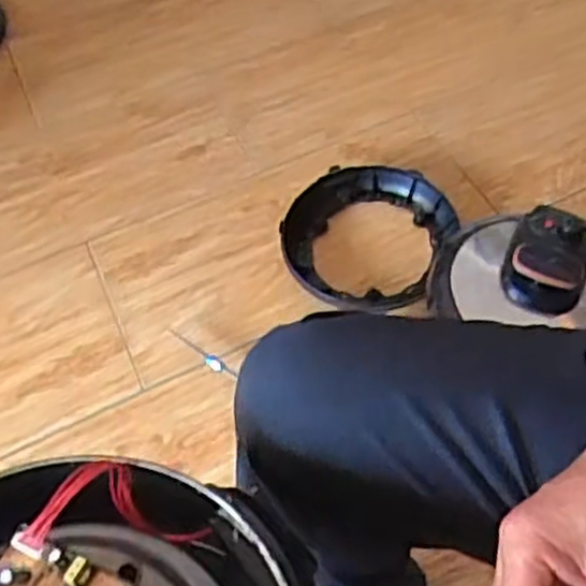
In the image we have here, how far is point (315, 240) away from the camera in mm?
1201

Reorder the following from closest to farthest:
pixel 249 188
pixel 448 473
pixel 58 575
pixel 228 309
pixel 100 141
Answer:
pixel 58 575
pixel 448 473
pixel 228 309
pixel 249 188
pixel 100 141

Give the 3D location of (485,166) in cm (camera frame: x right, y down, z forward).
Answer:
(32.8, -21.4, 127.0)

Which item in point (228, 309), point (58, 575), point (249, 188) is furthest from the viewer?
point (249, 188)

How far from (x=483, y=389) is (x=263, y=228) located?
2.695 ft

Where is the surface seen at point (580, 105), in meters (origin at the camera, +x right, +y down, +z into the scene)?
(0.524, -0.342, 1.343)

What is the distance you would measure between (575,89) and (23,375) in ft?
3.435

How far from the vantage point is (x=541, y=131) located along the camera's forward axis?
1.307 meters

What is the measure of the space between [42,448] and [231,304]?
317mm

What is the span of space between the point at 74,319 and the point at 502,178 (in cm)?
71.6

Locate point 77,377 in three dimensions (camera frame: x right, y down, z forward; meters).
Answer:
(-0.302, 0.116, 1.154)

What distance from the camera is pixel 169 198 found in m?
1.323

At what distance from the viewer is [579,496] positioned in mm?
391

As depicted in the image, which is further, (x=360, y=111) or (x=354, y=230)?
(x=360, y=111)

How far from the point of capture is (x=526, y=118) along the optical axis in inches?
52.49

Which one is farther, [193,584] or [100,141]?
[100,141]

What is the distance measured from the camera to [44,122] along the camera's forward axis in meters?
1.505

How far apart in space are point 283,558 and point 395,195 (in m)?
0.884

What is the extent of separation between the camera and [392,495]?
49.2 cm

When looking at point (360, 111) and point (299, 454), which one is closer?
point (299, 454)

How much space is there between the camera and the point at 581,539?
381 millimetres

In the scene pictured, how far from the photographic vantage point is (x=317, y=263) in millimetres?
1176

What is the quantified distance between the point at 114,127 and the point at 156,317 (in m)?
0.481
